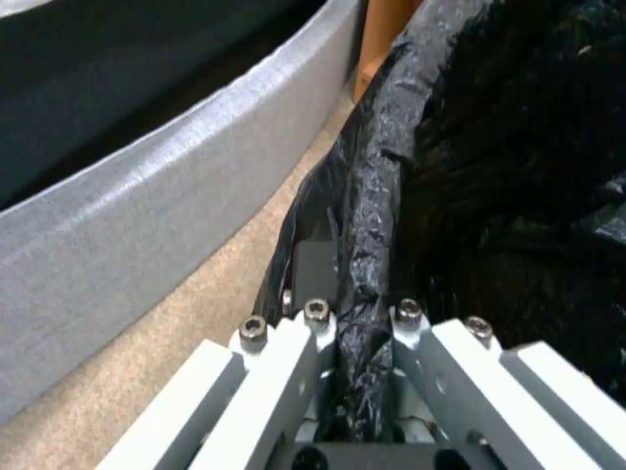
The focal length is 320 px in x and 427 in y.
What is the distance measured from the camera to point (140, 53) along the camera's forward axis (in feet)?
1.173

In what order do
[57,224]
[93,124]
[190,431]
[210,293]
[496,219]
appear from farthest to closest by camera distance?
[210,293] > [93,124] > [57,224] > [496,219] > [190,431]

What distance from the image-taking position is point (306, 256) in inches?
4.59

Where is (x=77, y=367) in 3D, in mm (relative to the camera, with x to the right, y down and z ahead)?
(-305, 131, 410)

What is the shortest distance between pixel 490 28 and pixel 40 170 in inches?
15.54

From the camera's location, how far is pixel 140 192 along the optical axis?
35.9 cm

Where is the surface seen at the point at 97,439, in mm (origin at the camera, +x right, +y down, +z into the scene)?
(-256, 185, 377)

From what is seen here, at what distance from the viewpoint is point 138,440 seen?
6.1cm

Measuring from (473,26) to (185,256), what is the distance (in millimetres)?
430

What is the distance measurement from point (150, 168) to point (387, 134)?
32.5cm

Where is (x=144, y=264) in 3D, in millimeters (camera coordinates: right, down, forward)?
(-217, 30, 412)

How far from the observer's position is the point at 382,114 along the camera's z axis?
0.391ft

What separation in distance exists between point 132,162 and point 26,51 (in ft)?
0.368

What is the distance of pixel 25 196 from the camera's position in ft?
1.031

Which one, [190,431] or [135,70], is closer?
[190,431]

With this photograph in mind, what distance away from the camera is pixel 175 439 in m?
0.062

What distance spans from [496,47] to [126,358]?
477 millimetres

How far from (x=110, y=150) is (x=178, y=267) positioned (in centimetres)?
15.0

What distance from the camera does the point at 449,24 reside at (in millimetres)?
133

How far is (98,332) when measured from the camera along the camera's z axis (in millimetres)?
405

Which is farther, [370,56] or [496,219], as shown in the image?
[370,56]

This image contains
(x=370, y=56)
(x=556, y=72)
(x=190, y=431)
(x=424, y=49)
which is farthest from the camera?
(x=370, y=56)

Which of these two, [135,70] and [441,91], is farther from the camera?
[135,70]
